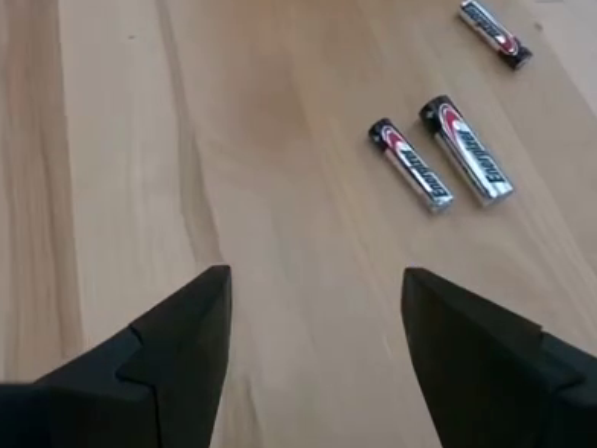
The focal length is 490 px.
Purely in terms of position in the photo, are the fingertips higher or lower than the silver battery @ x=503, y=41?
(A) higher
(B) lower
(B)
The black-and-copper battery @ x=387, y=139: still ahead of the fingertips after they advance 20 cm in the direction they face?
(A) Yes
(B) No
(B)
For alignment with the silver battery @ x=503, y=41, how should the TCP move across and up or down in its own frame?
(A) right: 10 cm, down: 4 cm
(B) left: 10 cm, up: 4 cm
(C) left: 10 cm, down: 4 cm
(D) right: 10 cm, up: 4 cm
(D)
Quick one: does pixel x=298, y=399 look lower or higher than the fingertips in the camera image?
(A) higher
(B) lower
(B)
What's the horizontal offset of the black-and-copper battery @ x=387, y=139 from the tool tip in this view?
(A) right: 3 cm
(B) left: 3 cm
(A)
